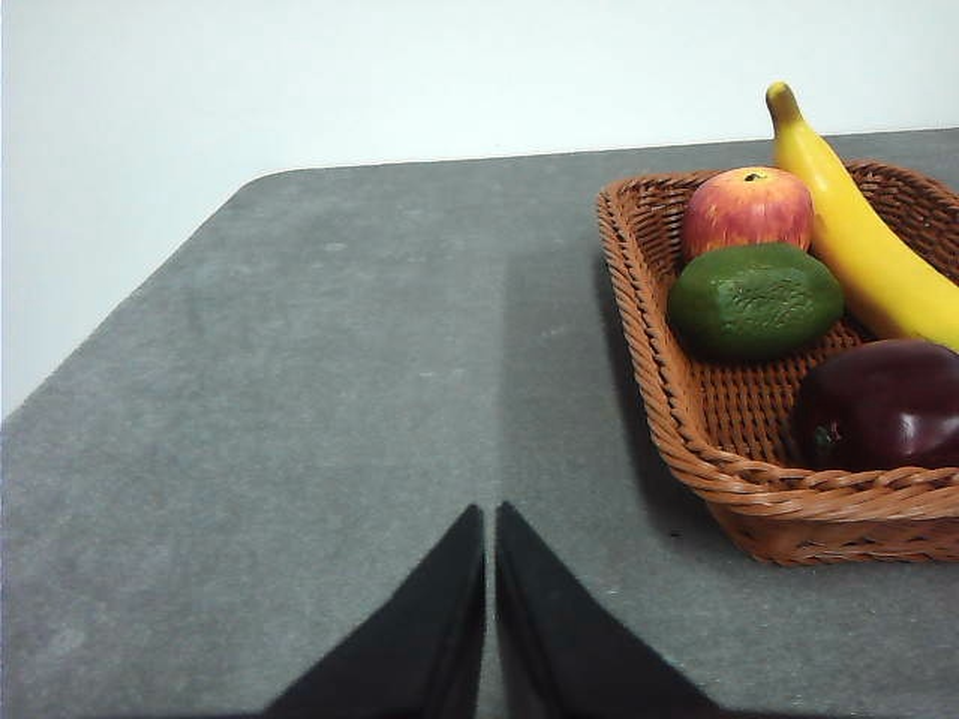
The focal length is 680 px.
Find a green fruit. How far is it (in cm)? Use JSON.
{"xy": [751, 300], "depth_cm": 31.5}
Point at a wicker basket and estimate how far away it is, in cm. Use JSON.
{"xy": [717, 415], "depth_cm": 31.1}
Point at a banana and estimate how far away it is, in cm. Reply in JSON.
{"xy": [896, 292], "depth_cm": 32.4}
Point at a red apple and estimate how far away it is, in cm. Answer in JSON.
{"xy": [746, 205], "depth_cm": 36.0}
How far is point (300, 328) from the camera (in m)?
0.429
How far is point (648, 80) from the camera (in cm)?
67.3
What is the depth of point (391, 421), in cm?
34.0
